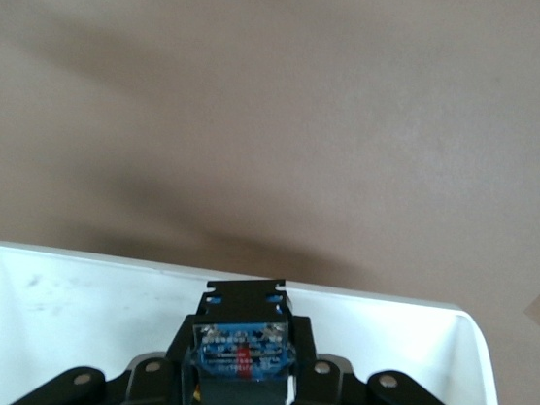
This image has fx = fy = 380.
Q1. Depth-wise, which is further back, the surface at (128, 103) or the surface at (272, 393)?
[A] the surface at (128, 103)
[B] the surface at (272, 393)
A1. [A]

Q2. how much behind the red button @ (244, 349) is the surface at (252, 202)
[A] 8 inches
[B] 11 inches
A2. [A]

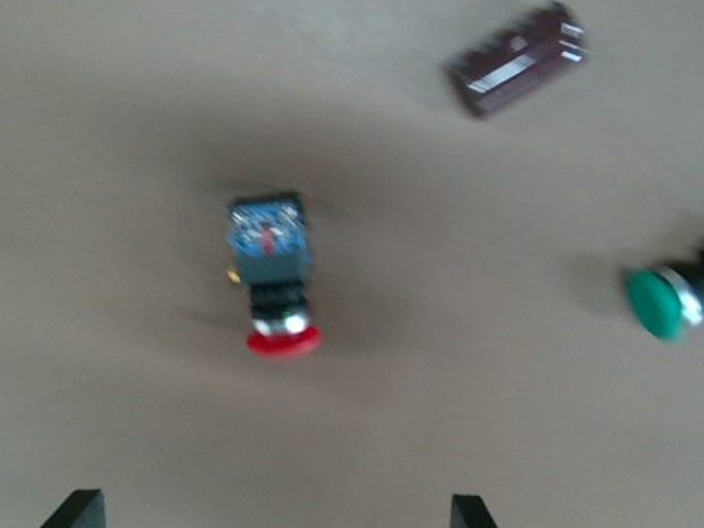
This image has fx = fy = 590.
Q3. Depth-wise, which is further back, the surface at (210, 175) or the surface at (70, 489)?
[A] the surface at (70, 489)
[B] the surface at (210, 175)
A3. [A]

